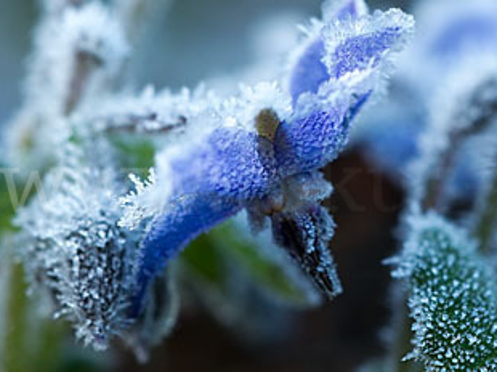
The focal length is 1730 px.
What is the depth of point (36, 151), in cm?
12.6
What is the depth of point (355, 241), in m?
0.158
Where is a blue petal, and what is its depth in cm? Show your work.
Position in the image: (202, 196)
Endpoints: (132, 315), (255, 133)
Span in pixels = √((255 − 132)² + (315 − 133)²) = 220 px
Physical span ≈ 1.3 cm
Depth = focal length × physical span ÷ span in pixels = 1730 × 1.3 ÷ 220 = 10.2 cm
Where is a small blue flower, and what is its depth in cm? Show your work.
Position in the image: (271, 146)
Endpoints: (133, 313), (400, 12)
Span in pixels = √((400 − 133)² + (313 − 12)²) = 402 px
Physical span ≈ 2.3 cm
Depth = focal length × physical span ÷ span in pixels = 1730 × 2.3 ÷ 402 = 9.9 cm
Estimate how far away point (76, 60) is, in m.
0.123
